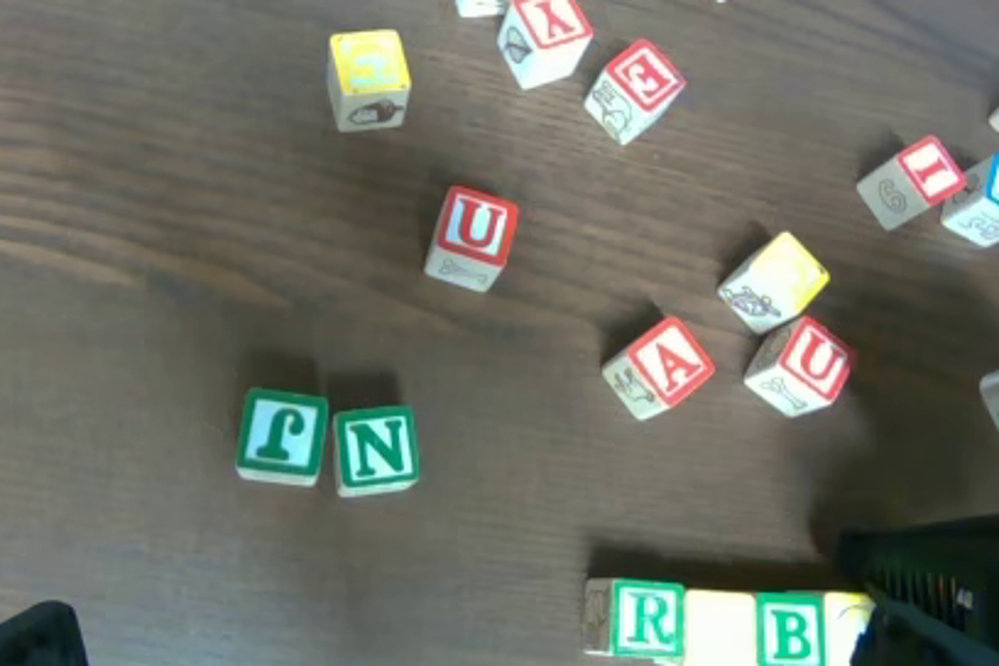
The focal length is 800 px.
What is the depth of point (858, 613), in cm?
32.1
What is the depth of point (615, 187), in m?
0.384
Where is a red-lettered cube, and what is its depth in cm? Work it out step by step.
Location: (476, 224)
Edges: (458, 283), (487, 194)
Apparent span = sqrt((487 - 458)^2 + (283 - 194)^2) = 94 px
True span ≈ 3.9 cm
Depth = focal length * true span / apparent span = 800 * 3.9 / 94 = 33.2 cm
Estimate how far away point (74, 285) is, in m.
0.320
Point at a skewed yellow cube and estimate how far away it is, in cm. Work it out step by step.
Location: (368, 69)
Edges: (365, 34), (373, 129)
Apparent span = sqrt((373 - 365)^2 + (129 - 34)^2) = 95 px
True span ≈ 4.0 cm
Depth = focal length * true span / apparent span = 800 * 4.0 / 95 = 33.7 cm
